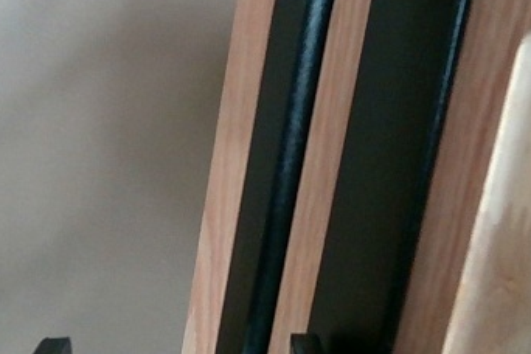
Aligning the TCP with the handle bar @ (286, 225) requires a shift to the right.
